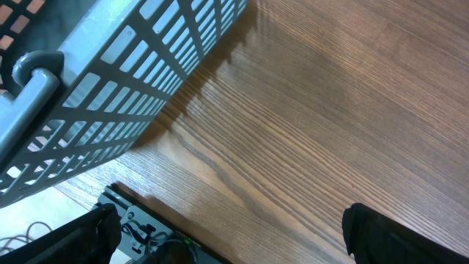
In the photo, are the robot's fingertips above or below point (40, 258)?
above
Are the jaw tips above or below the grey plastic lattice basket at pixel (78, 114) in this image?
below
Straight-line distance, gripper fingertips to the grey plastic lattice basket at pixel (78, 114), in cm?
13.0
